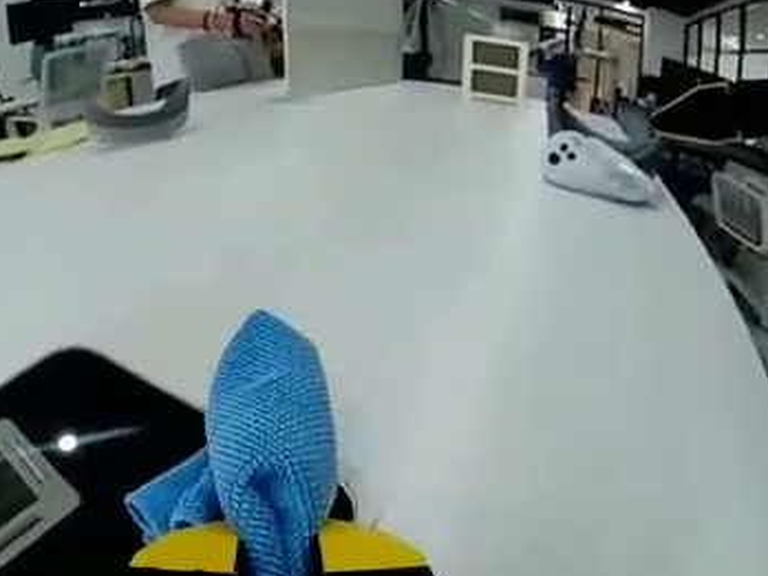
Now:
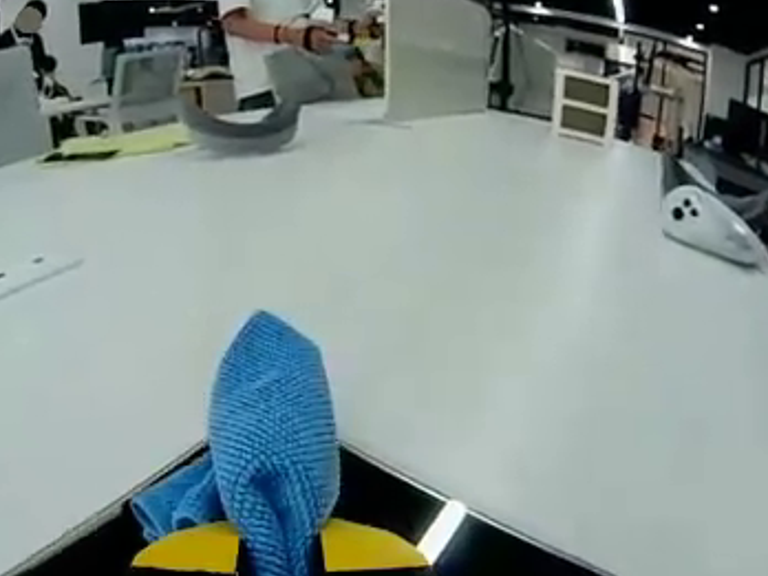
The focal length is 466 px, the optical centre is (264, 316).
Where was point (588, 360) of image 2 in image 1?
[392, 293]
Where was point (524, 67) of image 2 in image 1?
[441, 36]
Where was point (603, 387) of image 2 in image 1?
[401, 315]
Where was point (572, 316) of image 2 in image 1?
[392, 257]
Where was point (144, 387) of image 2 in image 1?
[2, 340]
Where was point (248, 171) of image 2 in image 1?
[136, 158]
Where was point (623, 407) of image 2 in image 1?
[418, 331]
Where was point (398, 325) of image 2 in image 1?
[212, 276]
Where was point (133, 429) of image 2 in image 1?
out of view
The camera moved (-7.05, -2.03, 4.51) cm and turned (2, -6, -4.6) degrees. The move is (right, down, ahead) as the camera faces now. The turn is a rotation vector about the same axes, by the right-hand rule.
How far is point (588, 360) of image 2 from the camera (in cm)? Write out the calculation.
In image 1: (392, 293)
Lens distortion: too large to triangulate
Depth by eye ≈ 19.9 cm
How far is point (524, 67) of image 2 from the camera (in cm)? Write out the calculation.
In image 1: (441, 36)
Lens distortion: too large to triangulate
Depth by eye ≈ 155.9 cm
